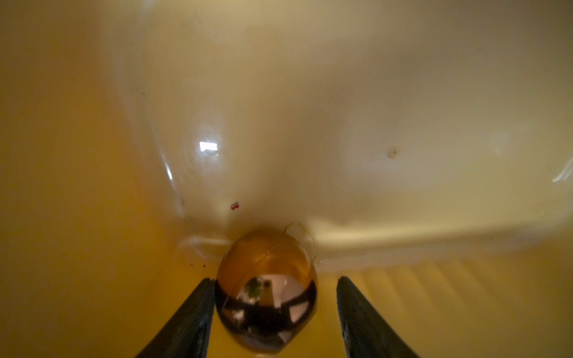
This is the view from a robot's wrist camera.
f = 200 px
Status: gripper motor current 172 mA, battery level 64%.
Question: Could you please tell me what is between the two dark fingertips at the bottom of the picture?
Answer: It is a shiny, rounded bauble with a bronze or copper colour.

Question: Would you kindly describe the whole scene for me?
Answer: The view looks into a glossy yellowish container with smooth walls and some ridges at the lower right. A shiny, copper-coloured rounded object sits near the bottom, with a dark gripper finger on either side of it. A tiny red speck and a few bright reflections can also be seen on the container's surface.

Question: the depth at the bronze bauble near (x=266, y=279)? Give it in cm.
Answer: about 9.0 cm

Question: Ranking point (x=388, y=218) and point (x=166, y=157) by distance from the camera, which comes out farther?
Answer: point (x=388, y=218)

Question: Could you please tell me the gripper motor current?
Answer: 172 mA

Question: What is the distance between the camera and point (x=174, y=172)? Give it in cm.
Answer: about 9.5 cm

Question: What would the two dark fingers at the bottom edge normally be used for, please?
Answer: They are normally used for gripping and picking up objects.

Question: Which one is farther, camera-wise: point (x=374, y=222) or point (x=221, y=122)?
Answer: point (x=374, y=222)

